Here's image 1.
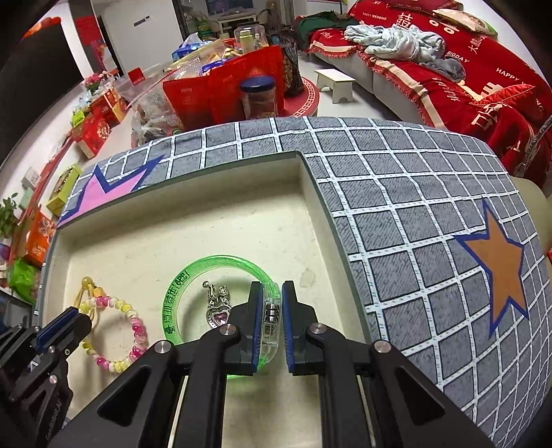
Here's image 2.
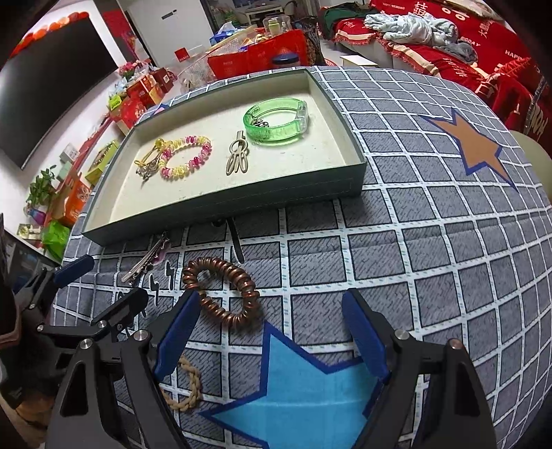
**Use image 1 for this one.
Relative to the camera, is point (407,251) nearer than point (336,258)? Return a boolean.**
False

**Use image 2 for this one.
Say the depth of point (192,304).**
10.5 cm or so.

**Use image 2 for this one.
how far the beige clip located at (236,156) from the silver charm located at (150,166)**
Best guess: 12.7 cm.

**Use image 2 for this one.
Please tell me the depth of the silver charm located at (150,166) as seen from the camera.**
I'd estimate 23.3 cm.

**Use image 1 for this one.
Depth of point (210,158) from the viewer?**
Roughly 22.1 cm from the viewpoint.

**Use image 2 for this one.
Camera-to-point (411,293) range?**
The camera is 11.6 cm from point (411,293).

